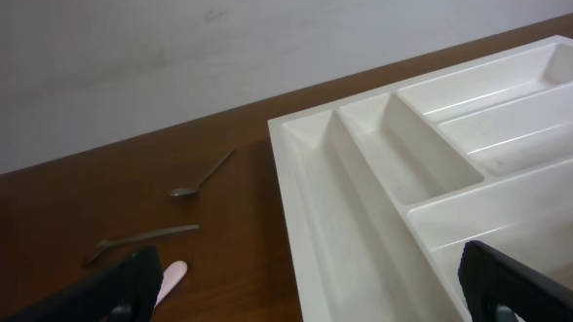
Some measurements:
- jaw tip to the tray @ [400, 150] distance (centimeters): 32.5
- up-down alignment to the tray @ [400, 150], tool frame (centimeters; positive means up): -10.7
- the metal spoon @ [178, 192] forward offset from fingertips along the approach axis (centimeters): 28.1
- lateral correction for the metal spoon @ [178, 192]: left
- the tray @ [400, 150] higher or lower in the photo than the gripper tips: higher
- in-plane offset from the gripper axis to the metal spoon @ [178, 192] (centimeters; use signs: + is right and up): -18.0, -16.7
